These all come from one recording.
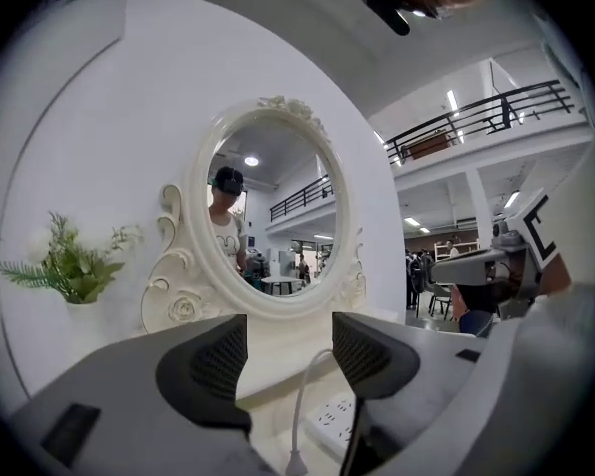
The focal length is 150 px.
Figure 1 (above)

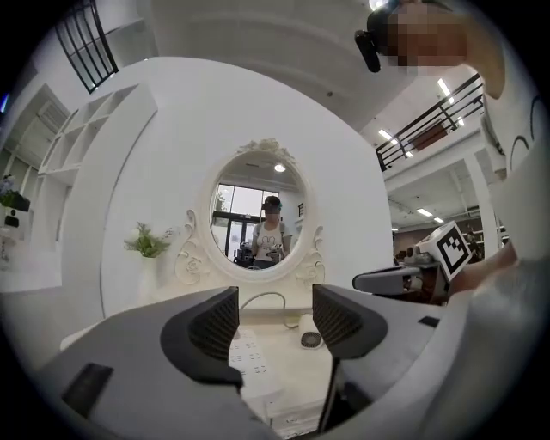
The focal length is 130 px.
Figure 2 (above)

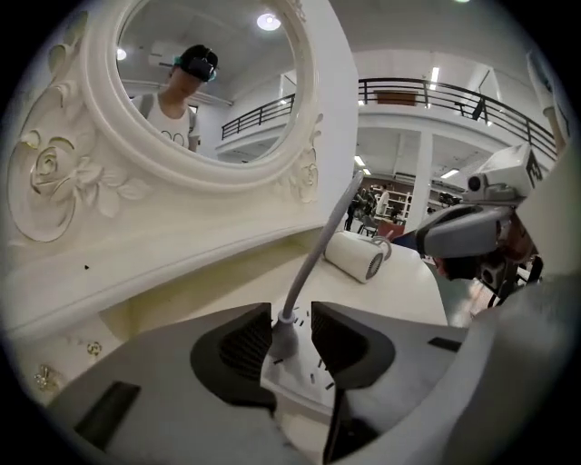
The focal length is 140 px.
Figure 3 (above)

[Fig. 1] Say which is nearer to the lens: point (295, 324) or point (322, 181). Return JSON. {"answer": "point (295, 324)"}
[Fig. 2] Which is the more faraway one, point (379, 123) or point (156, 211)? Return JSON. {"answer": "point (379, 123)"}
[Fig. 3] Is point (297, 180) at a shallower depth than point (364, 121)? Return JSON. {"answer": true}
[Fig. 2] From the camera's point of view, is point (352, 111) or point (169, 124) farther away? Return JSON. {"answer": "point (352, 111)"}
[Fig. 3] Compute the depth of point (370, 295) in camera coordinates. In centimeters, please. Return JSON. {"answer_cm": 19.9}
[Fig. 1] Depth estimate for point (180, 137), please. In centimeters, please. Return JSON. {"answer_cm": 24.7}
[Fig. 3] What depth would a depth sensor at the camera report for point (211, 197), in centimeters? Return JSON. {"answer_cm": 20.1}
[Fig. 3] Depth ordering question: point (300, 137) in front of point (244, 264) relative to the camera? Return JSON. {"answer": false}
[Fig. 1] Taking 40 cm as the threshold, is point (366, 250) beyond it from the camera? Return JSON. {"answer": true}
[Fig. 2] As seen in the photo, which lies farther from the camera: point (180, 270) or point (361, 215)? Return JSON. {"answer": "point (361, 215)"}
